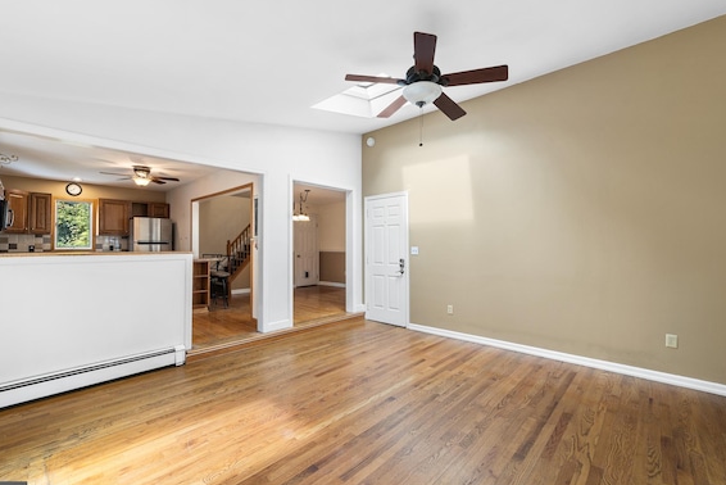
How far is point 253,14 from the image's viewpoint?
2288mm

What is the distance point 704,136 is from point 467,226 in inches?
95.8

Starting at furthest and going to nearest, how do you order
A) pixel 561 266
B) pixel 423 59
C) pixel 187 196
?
pixel 187 196
pixel 561 266
pixel 423 59

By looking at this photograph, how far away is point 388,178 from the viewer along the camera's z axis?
567 cm

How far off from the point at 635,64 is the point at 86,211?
32.7 feet

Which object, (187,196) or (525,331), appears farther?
(187,196)

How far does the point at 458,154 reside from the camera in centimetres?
479

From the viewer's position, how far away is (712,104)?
3.18 m

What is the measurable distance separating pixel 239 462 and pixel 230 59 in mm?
3089

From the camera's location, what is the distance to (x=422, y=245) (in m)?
5.24

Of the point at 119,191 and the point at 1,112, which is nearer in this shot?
the point at 1,112

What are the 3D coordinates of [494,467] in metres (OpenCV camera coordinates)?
(0.80, 1.38, 2.08)

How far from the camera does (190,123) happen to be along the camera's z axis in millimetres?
3904

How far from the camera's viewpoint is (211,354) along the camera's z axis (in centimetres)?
394

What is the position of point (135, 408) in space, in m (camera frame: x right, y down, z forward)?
(-1.92, 1.39, 2.70)

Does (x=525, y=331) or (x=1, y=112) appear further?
(x=525, y=331)

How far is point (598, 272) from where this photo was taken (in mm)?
3760

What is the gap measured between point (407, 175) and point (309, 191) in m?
3.68

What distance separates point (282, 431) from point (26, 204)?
24.8ft

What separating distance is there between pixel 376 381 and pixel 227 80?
3.32 meters

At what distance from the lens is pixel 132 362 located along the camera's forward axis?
3.32 meters

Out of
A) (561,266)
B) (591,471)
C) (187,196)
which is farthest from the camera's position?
(187,196)

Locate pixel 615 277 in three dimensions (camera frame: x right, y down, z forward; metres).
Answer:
(2.70, 0.37, 3.66)
